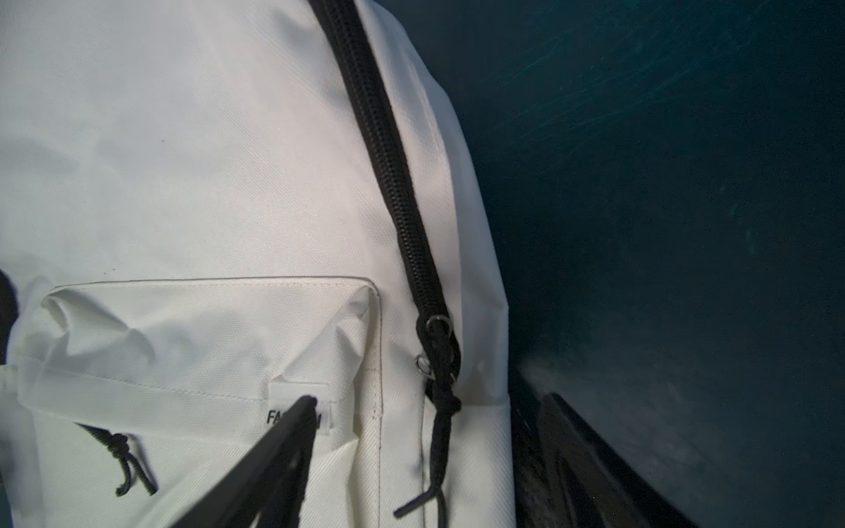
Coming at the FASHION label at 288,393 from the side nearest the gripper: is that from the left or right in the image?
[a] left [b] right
b
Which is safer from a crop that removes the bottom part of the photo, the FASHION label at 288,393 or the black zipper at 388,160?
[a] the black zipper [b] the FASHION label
a
